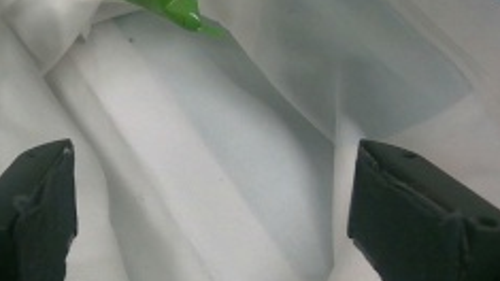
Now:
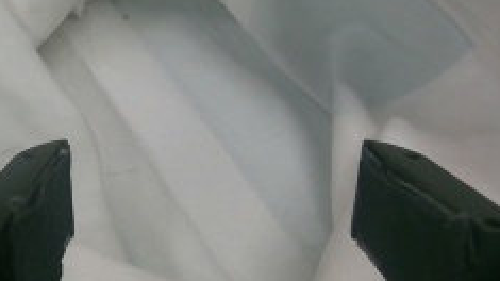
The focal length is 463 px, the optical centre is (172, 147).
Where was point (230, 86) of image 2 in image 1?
[234, 112]
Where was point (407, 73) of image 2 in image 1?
[409, 109]
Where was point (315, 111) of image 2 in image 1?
[318, 139]
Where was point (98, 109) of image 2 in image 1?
[104, 134]
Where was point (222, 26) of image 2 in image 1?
[226, 51]
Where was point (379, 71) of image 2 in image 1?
[381, 105]
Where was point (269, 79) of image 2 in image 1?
[272, 106]
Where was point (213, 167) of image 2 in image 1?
[217, 194]
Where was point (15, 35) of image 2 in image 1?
[24, 64]
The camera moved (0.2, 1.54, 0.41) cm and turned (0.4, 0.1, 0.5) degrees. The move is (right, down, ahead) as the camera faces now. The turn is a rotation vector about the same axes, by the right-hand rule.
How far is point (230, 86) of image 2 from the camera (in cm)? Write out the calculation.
Match in image 1: (234, 112)
Lens distortion: small
With the camera's turn undone = (234, 112) rotated by (-0.4, -0.1, -0.5) degrees = (233, 115)
Shift in y = 115 − 86 = 29 px
Pixels from centre = 115 − 147 = -32 px
Depth = (focal length × move down − pixels from centre × move ahead) / shift = (463 × 1.54 − (-32) × 0.41) / 29 = (713.02 − (-13.12)) / 29 = 726.14 / 29 = 25.0 cm
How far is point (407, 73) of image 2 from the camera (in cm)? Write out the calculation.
Match in image 1: (409, 109)
Lens distortion: small
With the camera's turn undone = (409, 109) rotated by (-0.4, -0.1, -0.5) degrees = (408, 110)
Shift in y = 110 − 73 = 37 px
Pixels from centre = 110 − 147 = -37 px
Depth = (focal length × move down − pixels from centre × move ahead) / shift = (463 × 1.54 − (-37) × 0.41) / 37 = (713.02 − (-15.17)) / 37 = 728.19 / 37 = 19.7 cm
